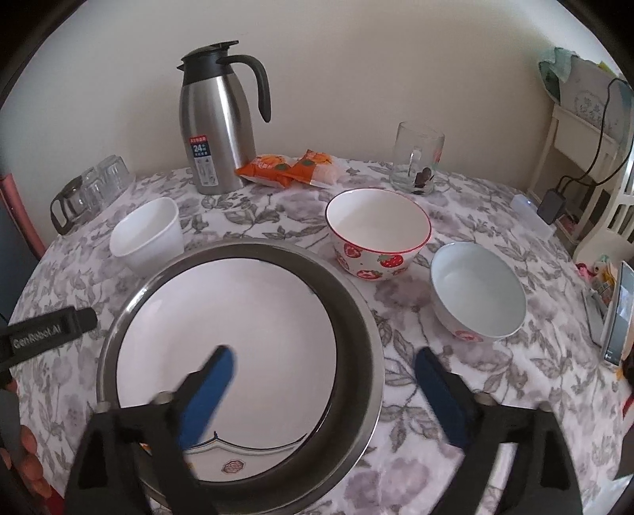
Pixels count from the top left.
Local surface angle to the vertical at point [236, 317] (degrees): 71
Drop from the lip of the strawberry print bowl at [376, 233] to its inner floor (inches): 2.1
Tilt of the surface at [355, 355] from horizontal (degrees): 12
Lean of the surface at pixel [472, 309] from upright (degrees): 68
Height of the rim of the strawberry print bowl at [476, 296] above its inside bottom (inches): 1.5
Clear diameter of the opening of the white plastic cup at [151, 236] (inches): 4.2
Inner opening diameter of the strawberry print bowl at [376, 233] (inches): 4.3
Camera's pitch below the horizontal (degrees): 46
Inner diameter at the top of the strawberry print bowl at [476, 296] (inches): 4.2
